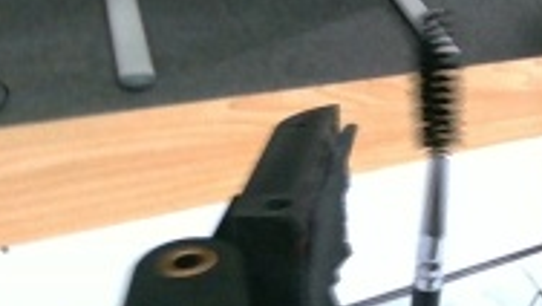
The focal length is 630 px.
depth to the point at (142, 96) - 1.359 m
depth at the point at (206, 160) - 0.341 m
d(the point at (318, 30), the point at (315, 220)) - 1.561 m
